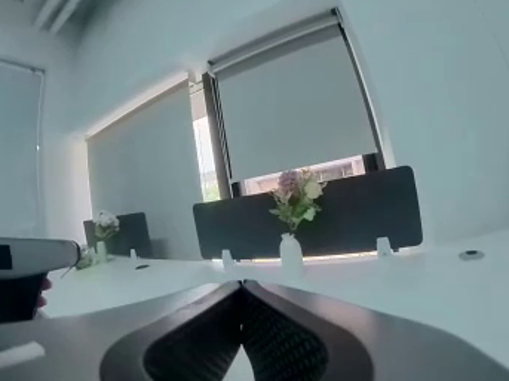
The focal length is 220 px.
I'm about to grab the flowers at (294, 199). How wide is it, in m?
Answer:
roughly 0.150 m
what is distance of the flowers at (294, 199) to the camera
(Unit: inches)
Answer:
roughly 22.5 in
